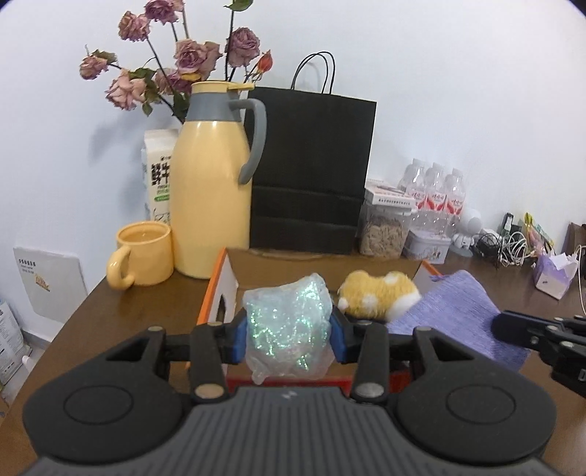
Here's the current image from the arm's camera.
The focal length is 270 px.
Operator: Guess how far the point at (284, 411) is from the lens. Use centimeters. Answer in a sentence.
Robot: The range from the camera to the point at (284, 411) is 5.2 centimeters.
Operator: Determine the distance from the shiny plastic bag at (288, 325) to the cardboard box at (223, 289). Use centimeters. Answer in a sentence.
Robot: Measured in 3D, the distance from the shiny plastic bag at (288, 325) to the cardboard box at (223, 289) is 22.1 centimeters.
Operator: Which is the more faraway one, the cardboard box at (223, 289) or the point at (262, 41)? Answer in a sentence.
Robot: Between the cardboard box at (223, 289) and the point at (262, 41), the greater distance from the camera belongs to the point at (262, 41).
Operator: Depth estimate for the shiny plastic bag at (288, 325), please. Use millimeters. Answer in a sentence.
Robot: The distance from the camera to the shiny plastic bag at (288, 325) is 134 millimeters.
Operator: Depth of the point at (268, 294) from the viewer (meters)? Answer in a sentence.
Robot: The distance from the camera to the point at (268, 294) is 0.145 meters.
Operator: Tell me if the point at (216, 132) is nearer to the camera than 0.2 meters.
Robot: Nope
